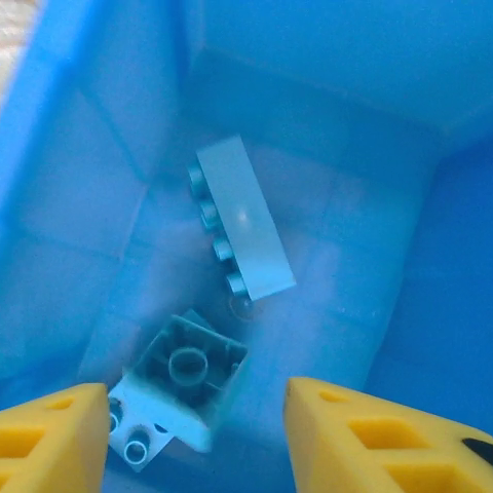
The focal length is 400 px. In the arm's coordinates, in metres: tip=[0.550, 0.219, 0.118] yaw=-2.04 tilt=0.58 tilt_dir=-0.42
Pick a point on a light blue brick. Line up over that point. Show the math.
Light blue brick: at (181, 385)
Spot straight below the gripper: (200, 360)
Offset right in the picture ≈ -0.007 m
Offset up in the picture ≈ -0.008 m
Picture right, in the arm's axes = (cos(yaw), sin(yaw)) = (cos(-2.04), sin(-2.04)) = (-0.452, -0.892)
Picture up, in the arm's axes = (-sin(yaw), cos(yaw)) = (0.892, -0.452)
Move = offset right · picture right + offset up · picture up = -0.007 · (-0.452, -0.892) + (-0.008) · (0.892, -0.452) = (-0.004, 0.010) m
New position = tip + move = (0.550, 0.219) + (-0.004, 0.010) = (0.546, 0.229) m
Length of the move = √((-0.004)² + 0.010²) = 0.011 m
Already lined up (within 0.02 m)? 0.011 < 0.02, so yes
